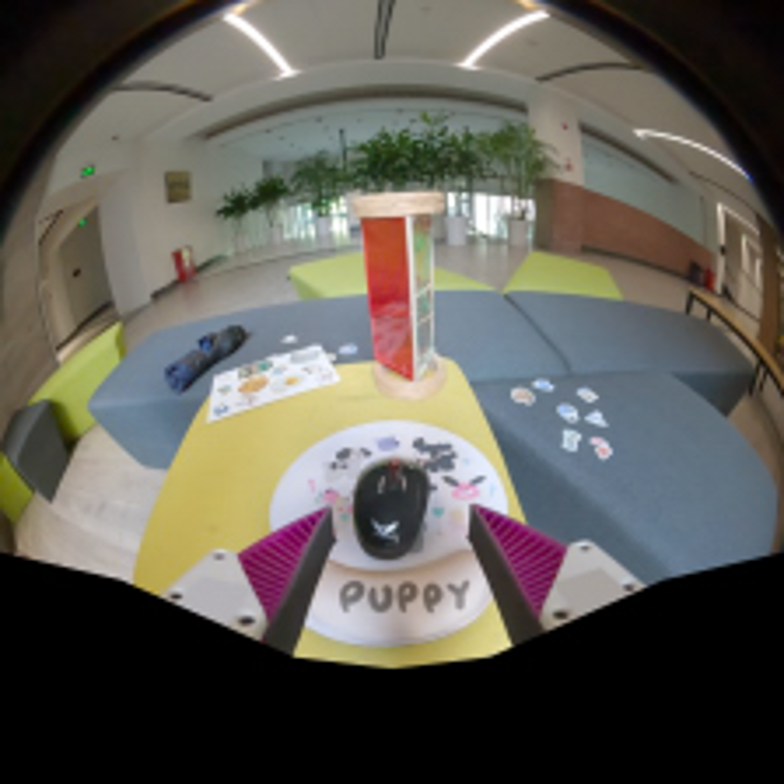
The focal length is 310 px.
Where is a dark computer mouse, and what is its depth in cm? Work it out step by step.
Pixel: (390, 495)
Opposite edges: (355, 509), (425, 509)
Apparent span = 425 − 355 = 70 px
Physical span ≈ 5.5 cm
Distance from the camera = focal length × physical span / apparent span = 310 × 5.5 / 70 = 24.4 cm
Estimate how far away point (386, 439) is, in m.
0.34
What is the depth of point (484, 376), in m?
0.53
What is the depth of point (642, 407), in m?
0.40
